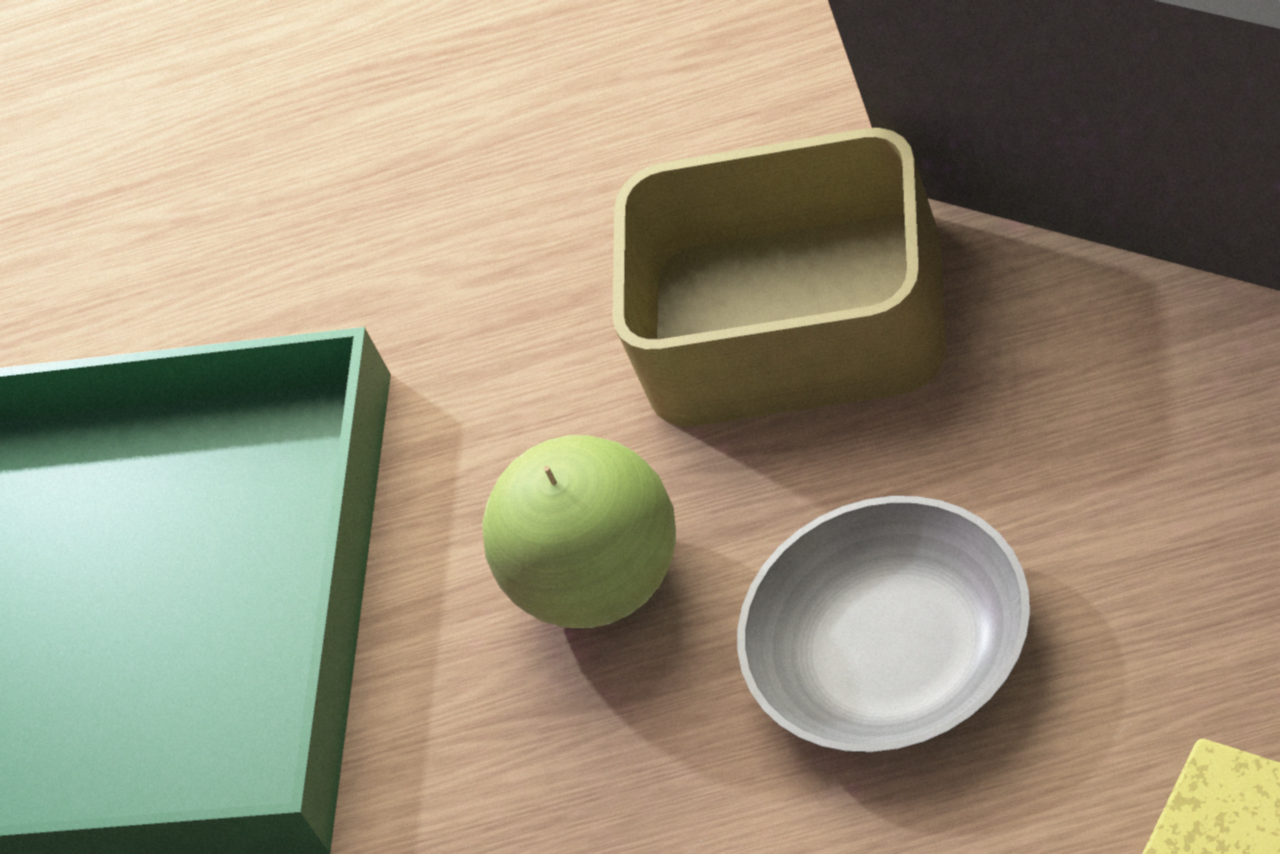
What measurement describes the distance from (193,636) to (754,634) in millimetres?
246

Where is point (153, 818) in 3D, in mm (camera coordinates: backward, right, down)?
(-1426, -189, 152)

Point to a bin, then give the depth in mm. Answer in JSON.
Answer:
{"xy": [779, 278], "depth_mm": 1537}

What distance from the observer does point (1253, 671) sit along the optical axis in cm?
137.2

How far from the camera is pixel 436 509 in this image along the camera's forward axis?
152.0cm

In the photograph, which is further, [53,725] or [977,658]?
[53,725]

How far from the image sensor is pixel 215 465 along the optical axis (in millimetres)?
1562

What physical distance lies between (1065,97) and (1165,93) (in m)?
0.05

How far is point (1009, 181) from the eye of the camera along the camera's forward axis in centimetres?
150.0

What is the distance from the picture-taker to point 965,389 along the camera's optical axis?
1.48 m

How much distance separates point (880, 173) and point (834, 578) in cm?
18.3

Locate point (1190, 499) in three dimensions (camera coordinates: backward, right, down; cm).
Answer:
(-142.3, 21.4, 2.8)

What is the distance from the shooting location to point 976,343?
4.901 feet

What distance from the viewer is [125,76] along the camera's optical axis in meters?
1.72

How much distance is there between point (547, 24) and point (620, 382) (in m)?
0.21

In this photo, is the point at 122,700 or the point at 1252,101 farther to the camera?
the point at 122,700

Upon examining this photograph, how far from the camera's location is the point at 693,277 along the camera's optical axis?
1.55 meters
